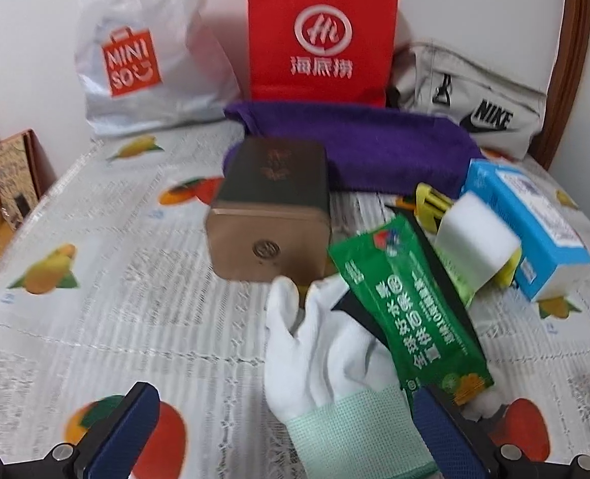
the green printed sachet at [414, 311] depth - 17.3 cm
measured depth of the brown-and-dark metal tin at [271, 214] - 19.0 cm
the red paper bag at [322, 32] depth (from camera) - 40.7 cm
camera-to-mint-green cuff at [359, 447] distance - 13.6 cm
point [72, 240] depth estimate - 25.3 cm
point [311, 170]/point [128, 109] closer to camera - point [311, 170]
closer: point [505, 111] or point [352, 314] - point [352, 314]
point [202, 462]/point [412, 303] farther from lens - point [412, 303]
